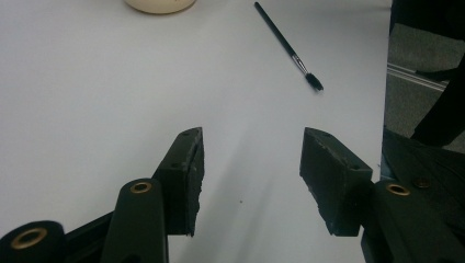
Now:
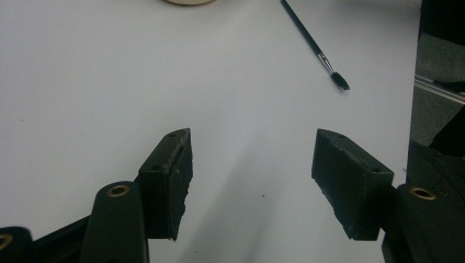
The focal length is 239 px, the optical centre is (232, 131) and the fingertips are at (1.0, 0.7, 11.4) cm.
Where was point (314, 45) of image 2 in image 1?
[288, 47]
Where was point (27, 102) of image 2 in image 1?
out of view
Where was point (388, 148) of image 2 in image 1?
[364, 145]
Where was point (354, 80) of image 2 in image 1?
[327, 81]
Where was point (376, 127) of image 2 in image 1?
[351, 125]
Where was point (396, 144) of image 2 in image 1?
[371, 140]
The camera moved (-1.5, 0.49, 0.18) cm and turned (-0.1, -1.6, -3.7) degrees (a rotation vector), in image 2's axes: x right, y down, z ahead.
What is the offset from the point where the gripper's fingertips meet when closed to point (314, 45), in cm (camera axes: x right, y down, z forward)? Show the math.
Match in image 1: (288, 47)
Lens distortion: small
Corrected for the turn = (288, 47) rotated by (0.1, 1.6, 3.7) degrees = (300, 50)
Shift in x = 300 - 314 = -14 px
Pixels from centre = 300 - 232 = 68 px
Depth = (focal length * move right - pixels from centre * move ahead) / shift = (239 * (-1.5) - 68 * 0.18) / (-14) = (-358.5 - 12.24) / (-14) = -370.74 / (-14) = 26.5 cm
Right of the camera = (x - centre x) * depth / focal length = (314 - 232) * 26.5 / 239 = 9.1 cm
Down from the camera = (y - centre y) * depth / focal length = (45 - 131) * 26.5 / 239 = -9.5 cm
Offset = (right, down, depth) - fingertips = (9.1, -9.5, 26.5) - (1.0, 0.7, 11.4) = (8.1, -10.2, 15.1) cm
Would the fingertips close on that exact spot? no
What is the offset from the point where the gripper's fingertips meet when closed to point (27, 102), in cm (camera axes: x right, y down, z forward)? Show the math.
Match in image 1: out of view, so can't triangulate
Depth ~ 20.8 cm
Right of the camera ~ -18.0 cm
Down from the camera ~ -2.6 cm
Offset = (right, down, depth) - fingertips = (-18.0, -2.6, 20.8) - (1.0, 0.7, 11.4) = (-19.0, -3.3, 9.4) cm
Would the fingertips close on that exact spot? no
